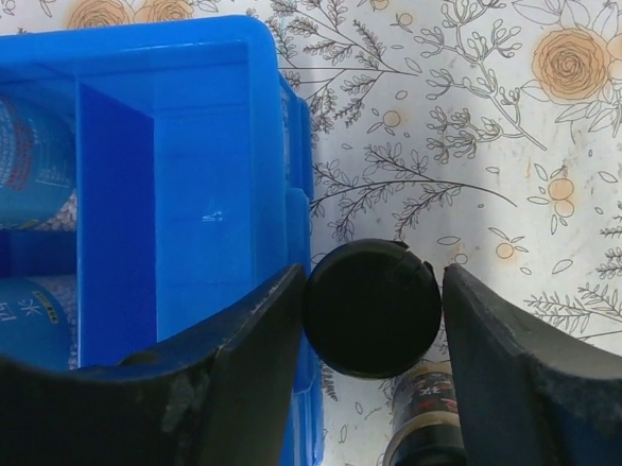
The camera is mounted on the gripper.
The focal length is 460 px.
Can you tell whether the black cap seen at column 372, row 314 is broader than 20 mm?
yep

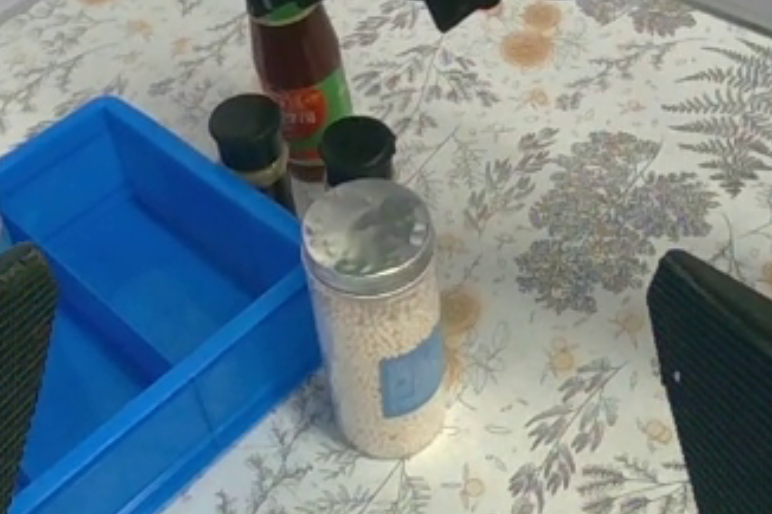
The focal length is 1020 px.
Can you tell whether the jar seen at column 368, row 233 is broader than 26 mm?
yep

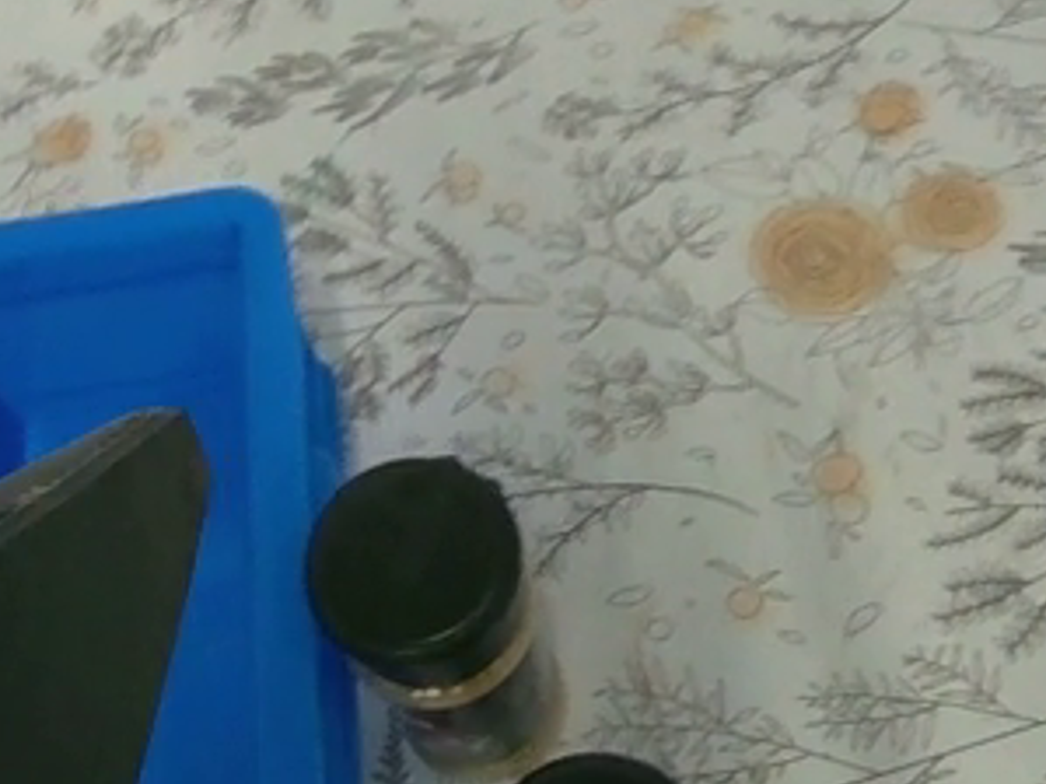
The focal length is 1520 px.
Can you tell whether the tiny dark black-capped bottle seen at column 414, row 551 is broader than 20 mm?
yep

